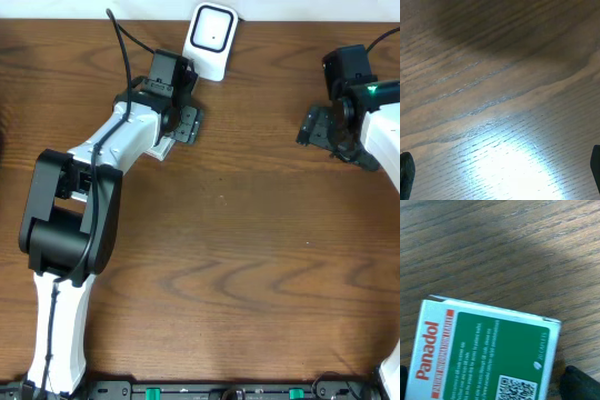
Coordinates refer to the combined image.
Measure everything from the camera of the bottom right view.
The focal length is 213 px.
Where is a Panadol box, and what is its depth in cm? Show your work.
Location: (481, 361)
Edges: (411, 356), (549, 382)
Span in the image = √((549 - 411)² + (382 - 356)²) = 140 px
Physical span ≈ 4.9 cm
Distance from the camera = focal length × physical span / span in the image = 213 × 4.9 / 140 = 7.5 cm
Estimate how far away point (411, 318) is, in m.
0.105
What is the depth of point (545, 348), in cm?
7.3
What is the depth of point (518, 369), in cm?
7.3
